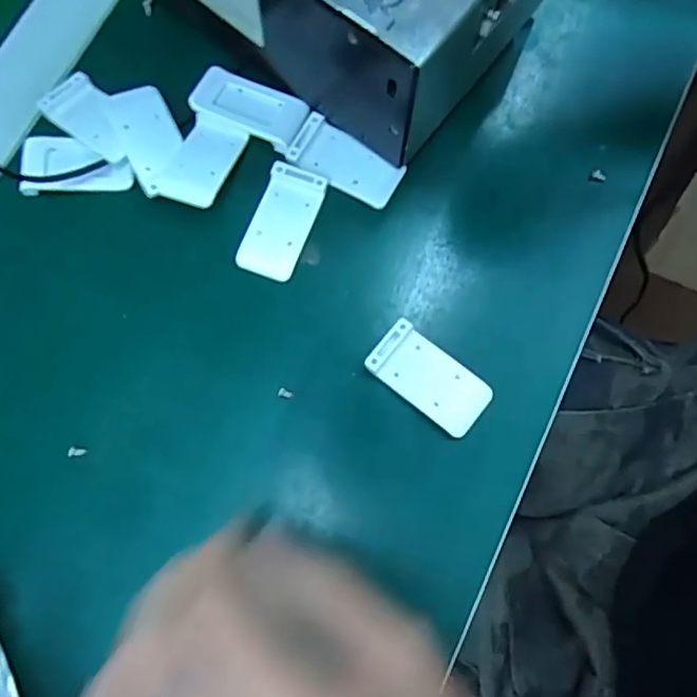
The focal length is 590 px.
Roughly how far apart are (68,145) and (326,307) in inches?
5.99

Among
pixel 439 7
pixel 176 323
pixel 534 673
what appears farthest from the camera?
pixel 534 673

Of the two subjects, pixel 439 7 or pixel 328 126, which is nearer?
pixel 439 7

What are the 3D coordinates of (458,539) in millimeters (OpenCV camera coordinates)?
(50, 87, 270)

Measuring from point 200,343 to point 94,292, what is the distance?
0.188ft

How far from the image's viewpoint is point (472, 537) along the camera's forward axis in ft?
0.885

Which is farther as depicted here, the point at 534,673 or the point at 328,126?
the point at 534,673

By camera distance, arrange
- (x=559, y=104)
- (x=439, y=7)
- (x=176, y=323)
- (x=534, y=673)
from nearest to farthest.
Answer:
(x=439, y=7), (x=176, y=323), (x=559, y=104), (x=534, y=673)

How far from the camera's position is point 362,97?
294 mm

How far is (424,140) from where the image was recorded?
30.4 cm

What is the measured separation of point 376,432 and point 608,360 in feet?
0.554

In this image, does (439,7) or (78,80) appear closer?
(439,7)

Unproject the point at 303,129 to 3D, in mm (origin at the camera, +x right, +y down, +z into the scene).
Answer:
(-22, -109, 296)

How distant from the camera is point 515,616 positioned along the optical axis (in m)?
0.371

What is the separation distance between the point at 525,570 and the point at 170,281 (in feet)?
0.915

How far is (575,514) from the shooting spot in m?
0.373

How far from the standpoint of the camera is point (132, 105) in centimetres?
29.4

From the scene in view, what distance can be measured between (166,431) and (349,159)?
15.8cm

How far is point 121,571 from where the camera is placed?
256 mm

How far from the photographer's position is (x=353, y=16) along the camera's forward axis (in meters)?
0.226

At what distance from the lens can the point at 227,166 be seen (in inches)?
11.46

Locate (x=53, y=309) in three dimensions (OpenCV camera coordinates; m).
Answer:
(-0.141, -0.018, 0.284)

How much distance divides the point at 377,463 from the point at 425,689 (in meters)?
0.120
